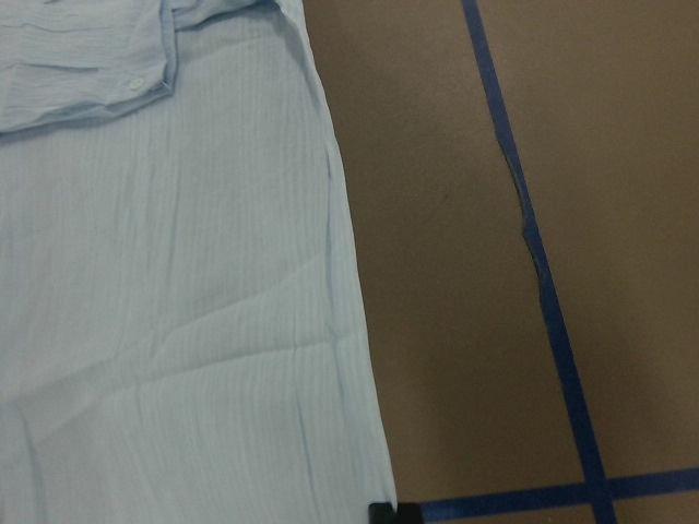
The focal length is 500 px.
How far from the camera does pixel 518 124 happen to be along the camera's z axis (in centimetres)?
31.5

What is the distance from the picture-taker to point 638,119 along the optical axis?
301 millimetres

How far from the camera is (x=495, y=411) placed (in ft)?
0.88

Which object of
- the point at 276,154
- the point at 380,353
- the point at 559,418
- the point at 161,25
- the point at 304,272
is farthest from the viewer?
the point at 161,25

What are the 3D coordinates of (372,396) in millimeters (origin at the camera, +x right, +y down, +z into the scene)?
(12, 74, 274)

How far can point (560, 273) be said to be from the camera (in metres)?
0.28

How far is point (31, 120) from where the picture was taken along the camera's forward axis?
15.61 inches

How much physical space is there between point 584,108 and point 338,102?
15.8 centimetres

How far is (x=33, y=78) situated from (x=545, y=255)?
414mm

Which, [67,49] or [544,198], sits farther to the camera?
[67,49]

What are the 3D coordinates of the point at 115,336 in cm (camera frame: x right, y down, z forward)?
(-15.1, 4.9, 32.4)

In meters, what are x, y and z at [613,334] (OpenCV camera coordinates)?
(0.139, 0.039, 0.268)

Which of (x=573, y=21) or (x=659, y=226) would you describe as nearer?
(x=659, y=226)

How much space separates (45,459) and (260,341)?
151mm

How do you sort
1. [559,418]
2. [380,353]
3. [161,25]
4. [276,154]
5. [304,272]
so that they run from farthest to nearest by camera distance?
[161,25]
[276,154]
[304,272]
[380,353]
[559,418]

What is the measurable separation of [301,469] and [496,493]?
0.337 ft

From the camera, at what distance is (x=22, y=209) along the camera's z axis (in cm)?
37.2

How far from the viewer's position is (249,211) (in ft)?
1.09

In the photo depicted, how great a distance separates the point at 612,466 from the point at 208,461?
0.21m

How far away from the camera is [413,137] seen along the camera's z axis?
327 mm

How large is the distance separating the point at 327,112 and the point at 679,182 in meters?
0.22

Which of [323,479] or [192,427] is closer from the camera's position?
[323,479]

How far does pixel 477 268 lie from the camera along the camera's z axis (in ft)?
0.96
